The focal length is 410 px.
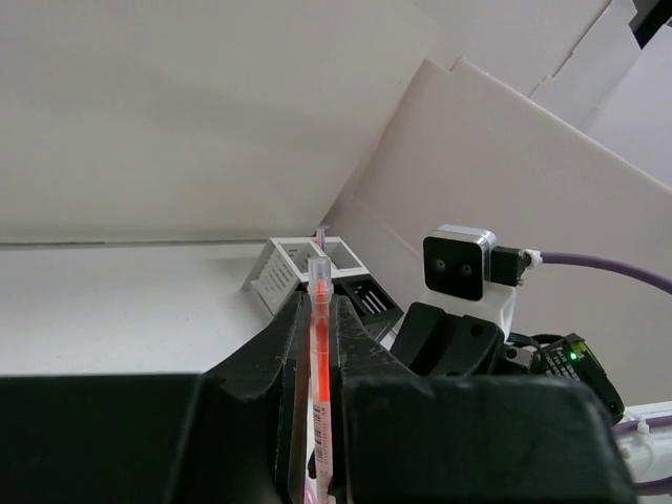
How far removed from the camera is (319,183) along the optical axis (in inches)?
37.03

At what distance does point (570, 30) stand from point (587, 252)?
31.81 inches

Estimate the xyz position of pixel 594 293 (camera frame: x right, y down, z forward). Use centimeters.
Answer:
(45.4, 6.3, 72.3)

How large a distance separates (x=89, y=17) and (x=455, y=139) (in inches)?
26.43

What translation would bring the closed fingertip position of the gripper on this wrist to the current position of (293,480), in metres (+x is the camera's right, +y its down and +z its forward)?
(-0.003, 0.026, -0.072)

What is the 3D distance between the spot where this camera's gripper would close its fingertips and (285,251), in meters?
0.557

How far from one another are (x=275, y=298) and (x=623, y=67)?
66.34 inches

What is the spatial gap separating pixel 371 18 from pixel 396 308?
506 mm

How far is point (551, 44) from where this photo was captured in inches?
45.14

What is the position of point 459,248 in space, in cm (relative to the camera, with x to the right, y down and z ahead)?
(7.4, -0.6, 25.2)

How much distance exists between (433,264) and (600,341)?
24.63 inches

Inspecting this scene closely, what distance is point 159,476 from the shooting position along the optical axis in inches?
1.18

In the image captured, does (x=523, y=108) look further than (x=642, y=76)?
No

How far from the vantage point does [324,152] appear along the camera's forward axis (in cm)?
87.4

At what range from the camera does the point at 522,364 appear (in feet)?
0.725

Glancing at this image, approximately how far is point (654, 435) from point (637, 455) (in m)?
0.023

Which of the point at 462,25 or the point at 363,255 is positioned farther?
the point at 363,255

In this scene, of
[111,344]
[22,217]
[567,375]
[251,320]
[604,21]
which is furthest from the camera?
[604,21]

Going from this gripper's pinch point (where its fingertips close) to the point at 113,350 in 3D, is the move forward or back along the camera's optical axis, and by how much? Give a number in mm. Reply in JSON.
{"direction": "forward", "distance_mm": 397}

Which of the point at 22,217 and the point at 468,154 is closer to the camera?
the point at 22,217

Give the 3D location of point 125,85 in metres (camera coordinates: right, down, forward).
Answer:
(-0.284, -0.230, 0.541)

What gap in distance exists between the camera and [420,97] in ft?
3.018

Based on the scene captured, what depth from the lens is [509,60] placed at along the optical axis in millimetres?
1068

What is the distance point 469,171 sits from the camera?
858 mm

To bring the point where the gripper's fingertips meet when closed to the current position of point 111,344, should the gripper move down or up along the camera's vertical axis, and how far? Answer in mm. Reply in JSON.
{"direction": "down", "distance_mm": 101}

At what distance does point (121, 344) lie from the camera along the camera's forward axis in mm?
557

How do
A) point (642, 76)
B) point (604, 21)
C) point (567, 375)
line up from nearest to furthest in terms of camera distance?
point (567, 375) < point (604, 21) < point (642, 76)
